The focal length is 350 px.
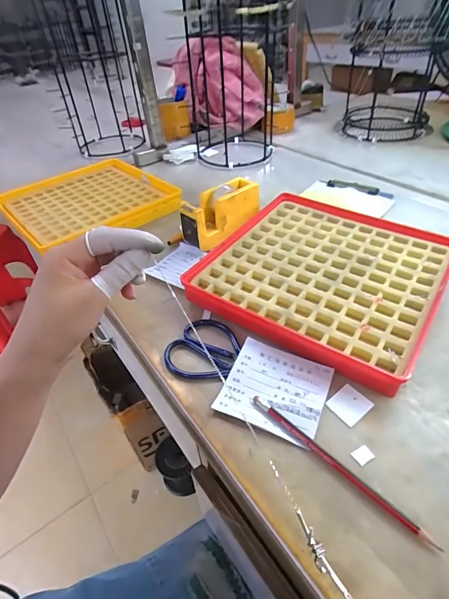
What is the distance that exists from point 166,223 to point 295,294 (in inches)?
11.51

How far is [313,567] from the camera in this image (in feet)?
0.77

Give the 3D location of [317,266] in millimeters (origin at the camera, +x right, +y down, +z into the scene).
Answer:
(121, -43, 448)

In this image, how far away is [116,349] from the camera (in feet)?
1.87

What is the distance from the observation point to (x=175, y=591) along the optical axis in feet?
1.23

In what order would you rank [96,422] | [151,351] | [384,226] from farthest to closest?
[96,422]
[384,226]
[151,351]

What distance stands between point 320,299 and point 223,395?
0.531ft

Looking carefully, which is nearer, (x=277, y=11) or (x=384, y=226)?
(x=384, y=226)

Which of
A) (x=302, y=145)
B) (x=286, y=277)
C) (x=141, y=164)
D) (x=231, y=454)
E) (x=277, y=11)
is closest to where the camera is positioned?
(x=231, y=454)

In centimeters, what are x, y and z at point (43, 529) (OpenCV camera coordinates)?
(-40.9, 52.0, 78.2)

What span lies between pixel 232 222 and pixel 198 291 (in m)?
0.17

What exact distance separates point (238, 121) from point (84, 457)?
1038 millimetres

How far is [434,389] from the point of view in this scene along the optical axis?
0.33 m

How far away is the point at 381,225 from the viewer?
0.52 m

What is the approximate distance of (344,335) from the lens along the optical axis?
1.193 ft

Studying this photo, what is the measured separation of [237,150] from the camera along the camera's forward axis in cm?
89.3

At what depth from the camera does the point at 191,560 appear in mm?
400

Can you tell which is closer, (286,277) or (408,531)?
(408,531)

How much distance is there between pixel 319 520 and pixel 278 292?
234mm

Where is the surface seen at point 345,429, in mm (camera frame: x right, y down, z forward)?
(108, 116, 309)

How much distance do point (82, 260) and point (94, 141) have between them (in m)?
0.79

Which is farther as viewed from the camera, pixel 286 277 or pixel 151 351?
pixel 286 277

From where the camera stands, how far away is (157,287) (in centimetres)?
46.8
